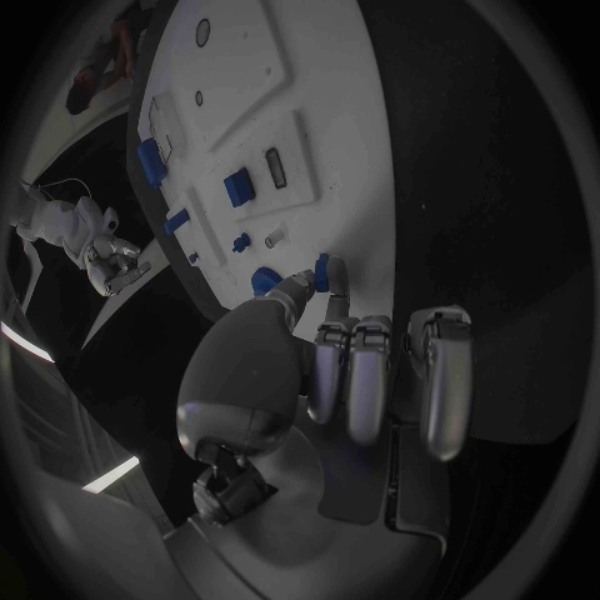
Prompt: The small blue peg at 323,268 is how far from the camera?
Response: ~5.1 inches

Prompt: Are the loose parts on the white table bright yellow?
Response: No, they're blue.

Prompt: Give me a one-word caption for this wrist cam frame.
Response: Robotics

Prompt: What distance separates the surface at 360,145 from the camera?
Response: ~3.1 inches

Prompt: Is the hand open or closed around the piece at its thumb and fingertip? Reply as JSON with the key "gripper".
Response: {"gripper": "closed"}

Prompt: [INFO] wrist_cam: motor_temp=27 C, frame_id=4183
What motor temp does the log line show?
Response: 27 C

